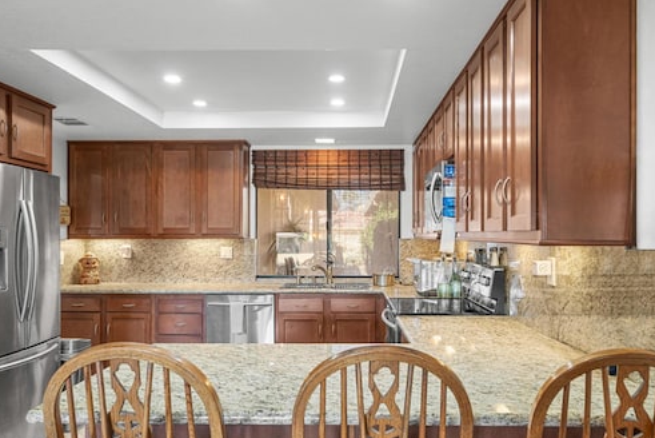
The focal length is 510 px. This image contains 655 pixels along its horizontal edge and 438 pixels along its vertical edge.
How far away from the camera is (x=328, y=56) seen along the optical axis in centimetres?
300

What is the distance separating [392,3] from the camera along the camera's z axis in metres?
2.00

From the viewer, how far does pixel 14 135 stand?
3170 mm

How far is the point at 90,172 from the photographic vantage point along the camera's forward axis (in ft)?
15.9

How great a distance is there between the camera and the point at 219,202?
4790 mm

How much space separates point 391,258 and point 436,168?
197 centimetres

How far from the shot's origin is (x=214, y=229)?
4.79m

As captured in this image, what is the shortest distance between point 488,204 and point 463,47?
0.77 meters

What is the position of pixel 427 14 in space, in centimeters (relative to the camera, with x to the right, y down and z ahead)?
(40, -82, 208)

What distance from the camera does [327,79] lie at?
11.2ft

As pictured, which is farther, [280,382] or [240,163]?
[240,163]

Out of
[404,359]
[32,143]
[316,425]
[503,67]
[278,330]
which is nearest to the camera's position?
[404,359]

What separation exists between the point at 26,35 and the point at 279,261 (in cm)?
326

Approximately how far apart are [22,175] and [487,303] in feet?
9.55

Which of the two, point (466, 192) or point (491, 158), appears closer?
point (491, 158)

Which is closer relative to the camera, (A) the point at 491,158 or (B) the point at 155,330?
(A) the point at 491,158

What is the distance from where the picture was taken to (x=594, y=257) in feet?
6.51

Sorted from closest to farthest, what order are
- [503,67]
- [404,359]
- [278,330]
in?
[404,359], [503,67], [278,330]

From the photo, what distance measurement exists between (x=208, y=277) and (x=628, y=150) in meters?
4.18

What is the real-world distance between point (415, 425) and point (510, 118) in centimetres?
121

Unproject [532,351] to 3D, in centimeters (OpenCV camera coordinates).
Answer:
(85, 55, 208)

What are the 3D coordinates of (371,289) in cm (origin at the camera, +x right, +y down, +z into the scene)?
(41, 64, 465)

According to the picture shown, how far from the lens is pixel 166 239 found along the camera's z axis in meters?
4.95
